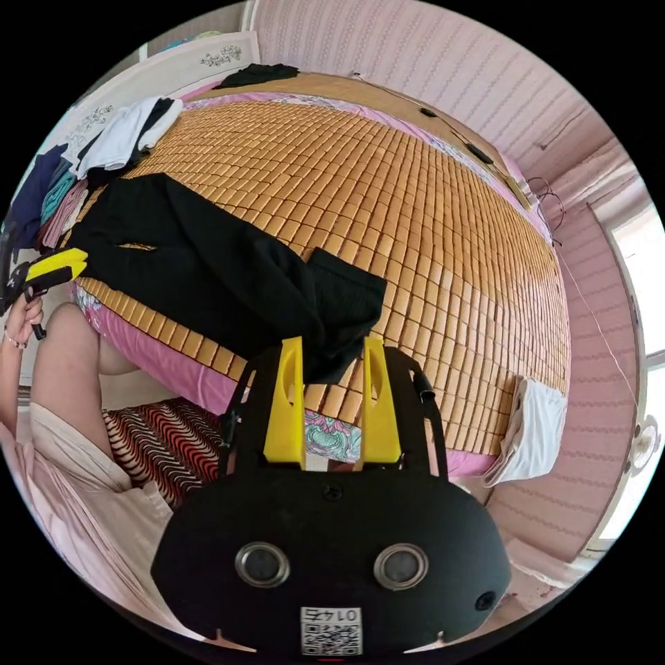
Question: What's the range from the camera to the surface at 307,223?
1. 9.9 in
2. 14.5 in
Answer: 1.

Question: How far away does the surface at 303,503 sit from the point where this was shot?
1. 2.7 in
2. 1.6 in
3. 8.2 in
4. 4.7 in
Answer: 2.

Question: I want to know how far the surface at 397,319 is from the camera.
1. 4.7 in
2. 20.1 in
3. 9.7 in
Answer: 3.

Question: How far does the surface at 193,203 lie from the point of view of this shot?
1. 12.2 in
2. 8.5 in
3. 17.4 in
4. 24.8 in
Answer: 2.

Question: Between the surface at 397,319 and the surface at 194,327, how far is it?
1. 5.0 in
2. 10.2 in
Answer: 2.

Question: Would the surface at 242,318 be more than 14 in from the camera in this shot?
1. Yes
2. No
Answer: 2.

Question: How far is the surface at 485,455 away from the surface at 307,223?
1. 18.7 in
2. 83.6 in
3. 176.7 in
4. 39.5 in
Answer: 1.

